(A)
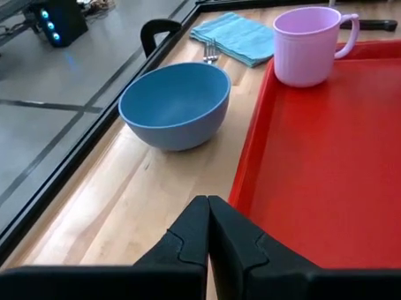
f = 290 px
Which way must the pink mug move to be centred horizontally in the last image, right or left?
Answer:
left
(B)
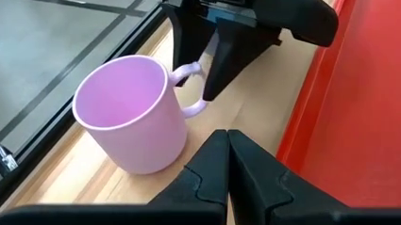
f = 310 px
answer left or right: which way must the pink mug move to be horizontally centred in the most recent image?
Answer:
right
